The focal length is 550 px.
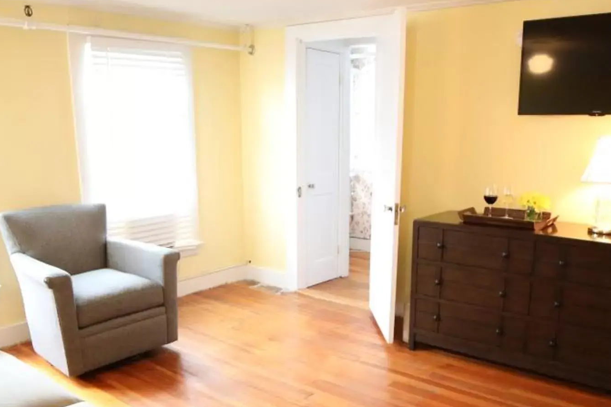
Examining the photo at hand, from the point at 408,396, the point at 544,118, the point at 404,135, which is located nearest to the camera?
the point at 408,396

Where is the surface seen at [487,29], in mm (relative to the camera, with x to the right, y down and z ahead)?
(1169, -1063, 3651)

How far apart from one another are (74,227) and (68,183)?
0.42 meters

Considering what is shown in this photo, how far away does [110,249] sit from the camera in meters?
3.86

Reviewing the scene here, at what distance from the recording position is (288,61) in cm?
473

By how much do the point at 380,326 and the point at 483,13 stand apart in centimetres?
216

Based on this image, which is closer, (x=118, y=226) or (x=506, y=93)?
(x=506, y=93)

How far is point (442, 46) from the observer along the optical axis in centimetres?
386

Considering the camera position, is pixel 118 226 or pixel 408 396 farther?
pixel 118 226

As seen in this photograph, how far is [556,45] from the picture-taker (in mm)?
3297

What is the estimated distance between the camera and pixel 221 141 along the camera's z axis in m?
5.02

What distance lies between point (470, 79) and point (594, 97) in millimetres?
822

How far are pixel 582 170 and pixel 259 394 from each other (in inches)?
92.3

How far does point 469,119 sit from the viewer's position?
12.4 feet

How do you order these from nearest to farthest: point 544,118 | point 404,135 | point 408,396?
point 408,396
point 544,118
point 404,135

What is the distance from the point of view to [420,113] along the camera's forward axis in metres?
4.00

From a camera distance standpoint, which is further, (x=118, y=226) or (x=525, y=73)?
(x=118, y=226)

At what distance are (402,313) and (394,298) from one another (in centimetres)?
60

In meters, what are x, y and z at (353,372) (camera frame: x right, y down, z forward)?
(0.30, 1.05, 3.25)

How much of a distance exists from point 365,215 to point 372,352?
10.2 ft

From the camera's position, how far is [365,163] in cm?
646

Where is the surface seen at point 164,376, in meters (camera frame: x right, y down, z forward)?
(-0.84, 1.06, 3.23)

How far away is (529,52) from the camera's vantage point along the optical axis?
340 centimetres
